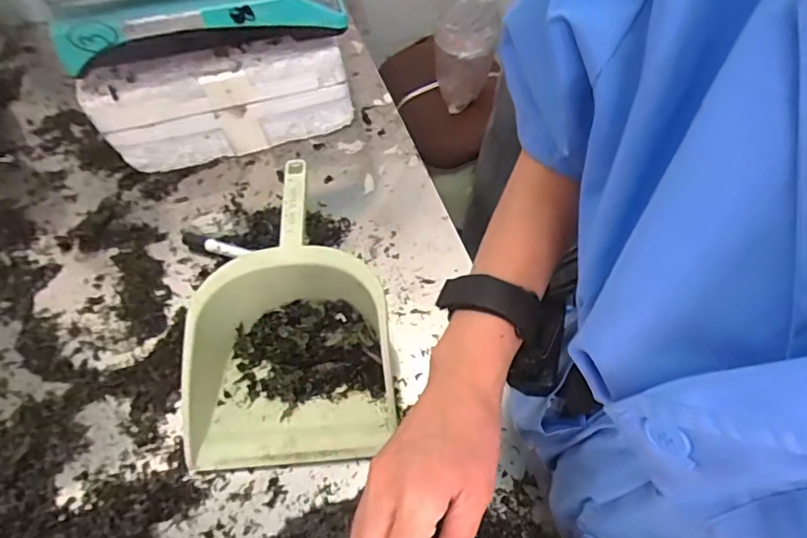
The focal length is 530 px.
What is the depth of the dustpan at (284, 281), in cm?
59.8
